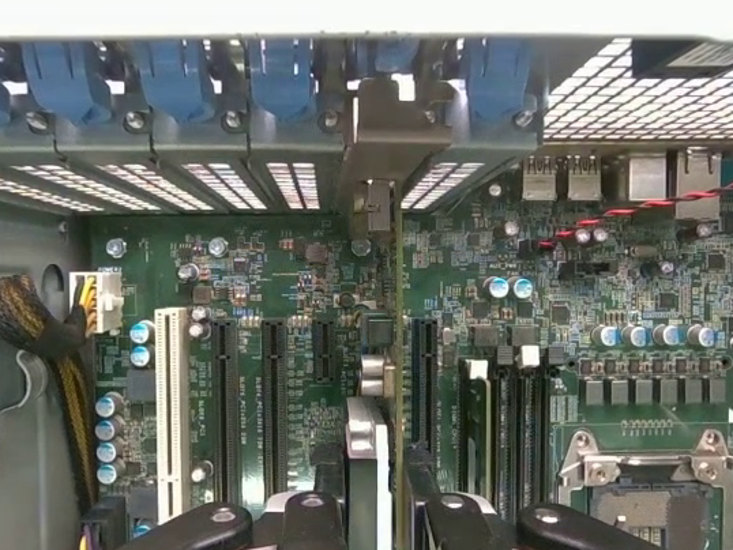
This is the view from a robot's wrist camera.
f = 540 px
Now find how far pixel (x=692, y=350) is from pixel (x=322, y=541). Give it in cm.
20.2 cm
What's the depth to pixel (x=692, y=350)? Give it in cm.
23.0 cm
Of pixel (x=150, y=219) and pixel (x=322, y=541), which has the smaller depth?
pixel (x=322, y=541)
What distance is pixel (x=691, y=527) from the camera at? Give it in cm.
22.7 cm
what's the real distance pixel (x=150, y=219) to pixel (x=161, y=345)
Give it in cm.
5.2 cm
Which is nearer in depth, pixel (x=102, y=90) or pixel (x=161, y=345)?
pixel (x=102, y=90)
